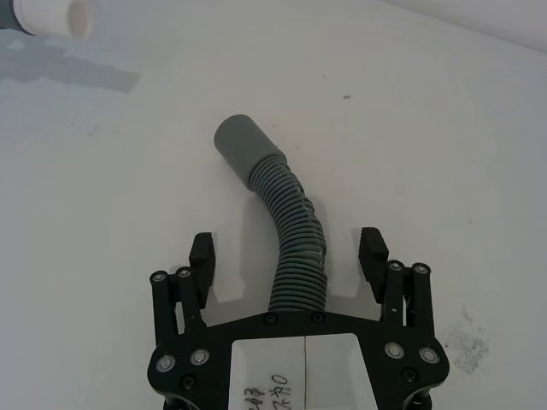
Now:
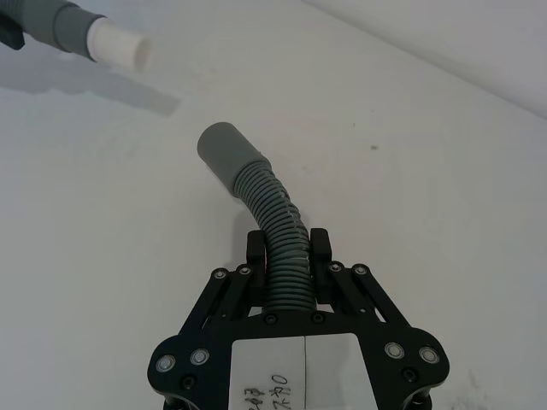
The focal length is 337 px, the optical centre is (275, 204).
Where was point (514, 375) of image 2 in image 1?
[511, 309]
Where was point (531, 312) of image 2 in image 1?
[524, 241]
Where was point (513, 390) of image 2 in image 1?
[510, 324]
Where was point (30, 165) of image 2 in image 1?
out of view
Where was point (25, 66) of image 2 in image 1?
out of view
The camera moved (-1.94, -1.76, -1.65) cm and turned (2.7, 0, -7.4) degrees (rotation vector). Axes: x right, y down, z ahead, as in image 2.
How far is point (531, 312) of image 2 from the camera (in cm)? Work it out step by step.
In image 1: (524, 241)
Lens distortion: small
Corrected for the turn = (524, 241) rotated by (-2.7, 0, 7.4) degrees = (518, 289)
Parallax in y = 289 - 312 = -23 px
Pixels from centre = 289 - 204 = 85 px
Depth = (focal length * move down - pixels from centre * move ahead) / parallax = (337 * (-1.76) - 85 * (-1.65)) / (-23) = (-593.12 - (-140.25)) / (-23) = -452.87 / (-23) = 19.7 cm
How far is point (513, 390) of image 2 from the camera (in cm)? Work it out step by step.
In image 1: (510, 324)
Lens distortion: small
Corrected for the turn = (510, 324) rotated by (-2.7, 0, 7.4) degrees = (496, 372)
Parallax in y = 372 - 390 = -18 px
Pixels from centre = 372 - 204 = 168 px
Depth = (focal length * move down - pixels from centre * move ahead) / parallax = (337 * (-1.76) - 168 * (-1.65)) / (-18) = (-593.12 - (-277.2)) / (-18) = -315.92 / (-18) = 17.6 cm
